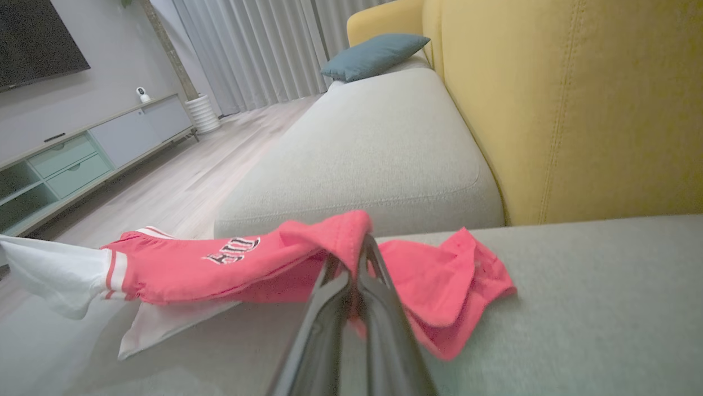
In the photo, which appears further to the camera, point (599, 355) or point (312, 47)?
point (312, 47)

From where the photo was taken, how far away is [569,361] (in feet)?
0.517

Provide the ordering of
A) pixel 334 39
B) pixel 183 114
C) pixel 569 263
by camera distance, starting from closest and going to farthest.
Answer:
pixel 569 263 < pixel 183 114 < pixel 334 39

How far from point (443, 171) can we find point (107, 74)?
3.183 meters

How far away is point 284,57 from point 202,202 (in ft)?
8.424

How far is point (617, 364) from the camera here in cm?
15.0

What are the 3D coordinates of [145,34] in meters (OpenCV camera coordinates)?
(-2.094, -1.665, 2.867)

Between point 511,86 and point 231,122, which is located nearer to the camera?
point 511,86

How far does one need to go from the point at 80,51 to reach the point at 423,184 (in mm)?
3152

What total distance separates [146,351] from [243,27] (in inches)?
154.47

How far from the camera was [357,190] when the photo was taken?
48.6 cm

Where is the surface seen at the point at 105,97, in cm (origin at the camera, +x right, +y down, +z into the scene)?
(-211.3, -86.2, 238.0)

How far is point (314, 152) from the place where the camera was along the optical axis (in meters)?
0.636

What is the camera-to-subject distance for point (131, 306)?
31.4 cm

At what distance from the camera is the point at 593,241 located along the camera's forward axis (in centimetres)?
24.8

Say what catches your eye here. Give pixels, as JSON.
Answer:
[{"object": "garment", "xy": [227, 267]}]

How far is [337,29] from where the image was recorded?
127.44 inches

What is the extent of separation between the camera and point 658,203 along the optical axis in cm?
31.7
